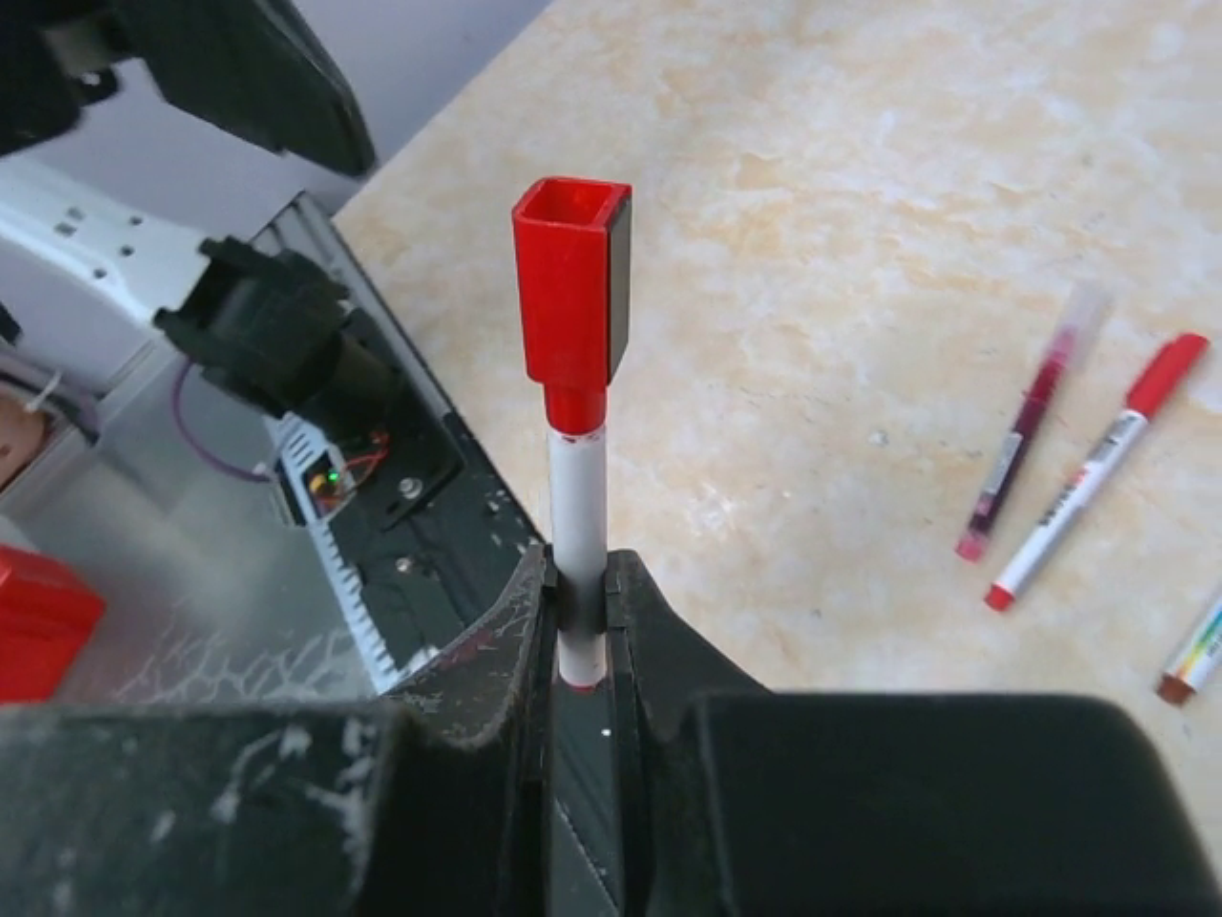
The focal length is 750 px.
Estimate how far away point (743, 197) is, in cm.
46.1
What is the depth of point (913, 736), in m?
0.034
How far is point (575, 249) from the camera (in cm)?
8.4
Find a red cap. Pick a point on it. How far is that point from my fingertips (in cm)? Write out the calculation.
Where the fingertips would meet: at (592, 566), depth ≈ 14.9 cm
Red cap: at (1177, 358), depth ≈ 30.6 cm
Forward = object depth − fingertip depth = 30.6 − 14.9 = 15.7 cm
Right of the fingertips ≈ 23.8 cm
Down from the fingertips ≈ -6.4 cm
Straight-line distance = √(forward² + right² + down²) = √(15.7² + 23.8² + (-6.4)²) = 29.2 cm
